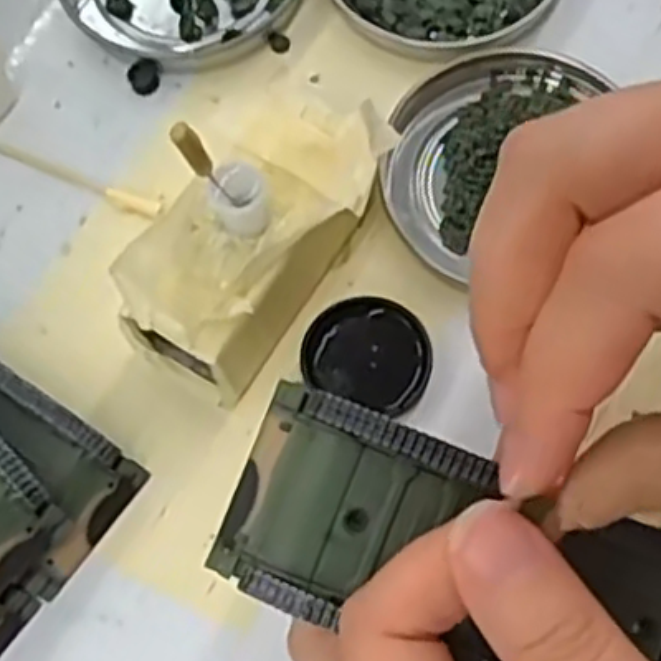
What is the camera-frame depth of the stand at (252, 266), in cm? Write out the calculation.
Edges: (367, 103), (184, 374)
True size parallel to the image plane ≈ 8.9 cm
Size in the image = √((367 − 184)² + (374 − 103)²) = 327 px
Focal length ≈ 970 px
Distance = focal length × true size ÷ size in the image = 970 × 8.9 ÷ 327 = 26.4 cm
